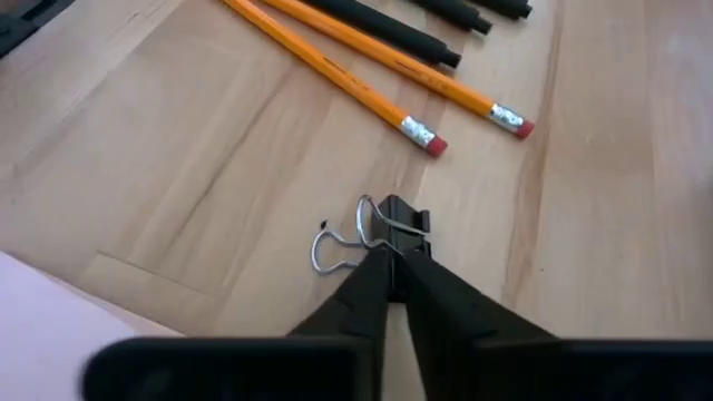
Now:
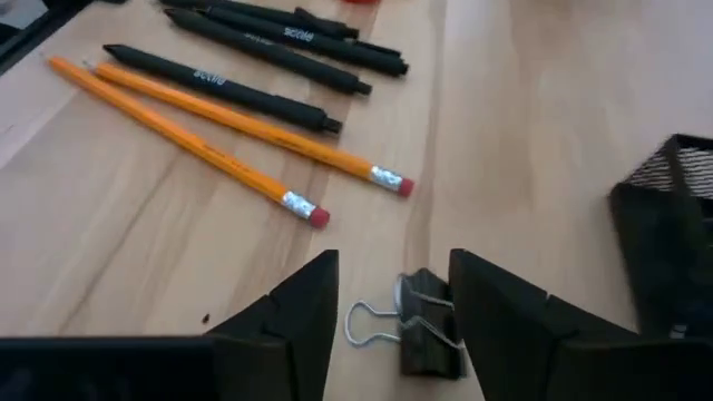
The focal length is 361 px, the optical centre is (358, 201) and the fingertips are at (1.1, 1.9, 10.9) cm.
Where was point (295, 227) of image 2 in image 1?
[410, 154]
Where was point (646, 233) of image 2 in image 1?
out of view
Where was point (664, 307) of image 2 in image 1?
out of view
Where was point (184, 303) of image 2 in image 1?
[302, 207]
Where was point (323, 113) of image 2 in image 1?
[442, 43]
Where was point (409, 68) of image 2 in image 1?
[531, 11]
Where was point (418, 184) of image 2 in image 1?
[535, 129]
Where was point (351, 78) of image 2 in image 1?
[471, 12]
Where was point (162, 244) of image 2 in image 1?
[279, 149]
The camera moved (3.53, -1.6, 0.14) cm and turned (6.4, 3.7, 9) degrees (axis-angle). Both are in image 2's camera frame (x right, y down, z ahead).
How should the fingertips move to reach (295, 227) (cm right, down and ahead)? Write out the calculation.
Match in image 1: (410, 154)
Lens distortion: small
With the camera's turn undone = (410, 154) rotated by (-6.4, -3.7, -9) degrees = (381, 189)
Shift in x = 381 − 295 = 86 px
Pixels from centre = 381 − 358 = 23 px
Depth = (focal length × move right − pixels from centre × move ahead) ÷ shift = (361 × 3.53 − 23 × 0.14) ÷ 86 = (1274.33 − 3.22) ÷ 86 = 1271.11 ÷ 86 = 14.8 cm
Right of the camera = (x − centre x) × depth ÷ focal length = (295 − 358) × 14.8 ÷ 361 = -2.6 cm
Down from the camera = (y − centre y) × depth ÷ focal length = (227 − 201) × 14.8 ÷ 361 = 1.1 cm
Offset = (right, down, depth) − fingertips = (-2.6, 1.1, 14.8) − (1.1, 1.9, 10.9) = (-3.7, -0.8, 3.9) cm
Between the fingers? no
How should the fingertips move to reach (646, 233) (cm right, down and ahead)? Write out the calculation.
Match in image 1: out of view, so can't triangulate
Depth ≈ 14.2 cm
Right of the camera ≈ 11.5 cm
Down from the camera ≈ 1.3 cm
Offset = (right, down, depth) − fingertips = (11.5, 1.3, 14.2) − (1.1, 1.9, 10.9) = (10.4, -0.6, 3.3) cm
Between the fingers? no
